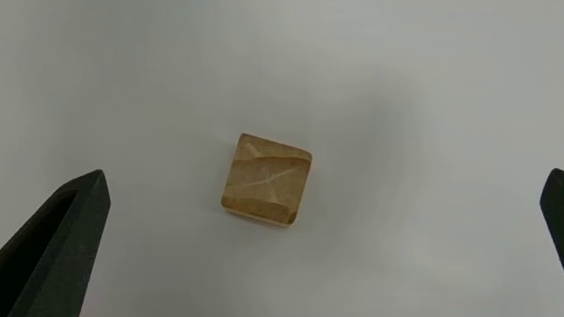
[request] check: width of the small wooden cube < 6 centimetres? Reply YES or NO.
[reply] YES
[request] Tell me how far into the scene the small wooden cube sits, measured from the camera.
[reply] approx. 18.1 centimetres
